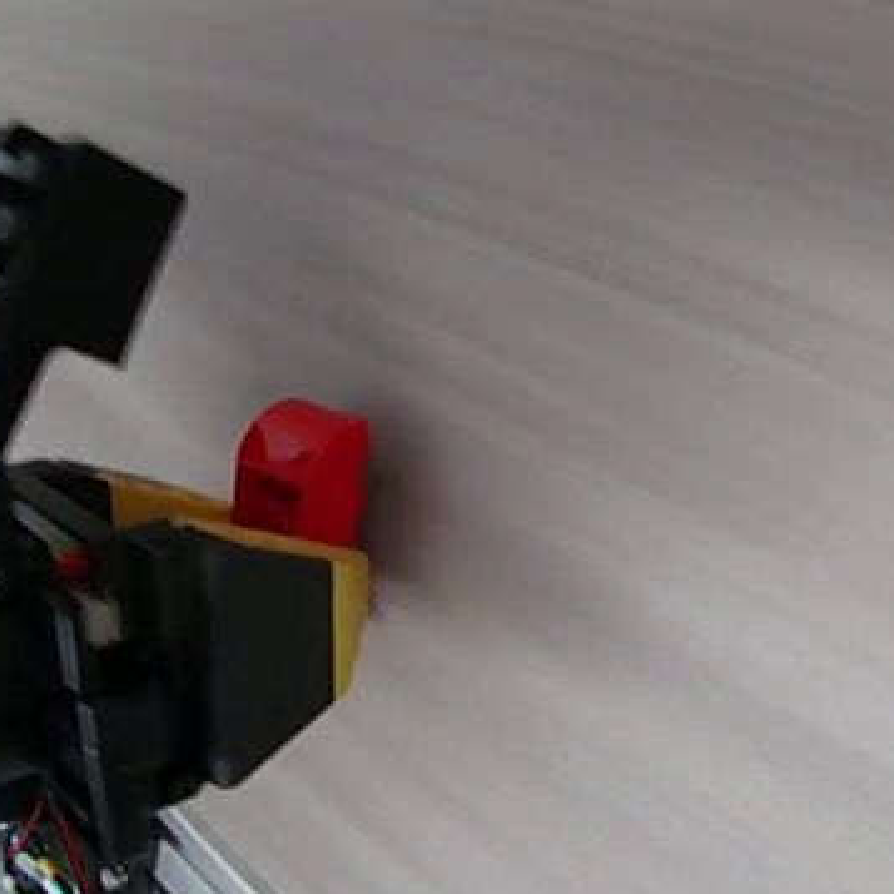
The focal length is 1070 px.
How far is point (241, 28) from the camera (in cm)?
31.8
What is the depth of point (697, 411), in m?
0.23
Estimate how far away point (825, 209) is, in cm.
20.7
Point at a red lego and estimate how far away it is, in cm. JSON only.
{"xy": [301, 457], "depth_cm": 26.8}
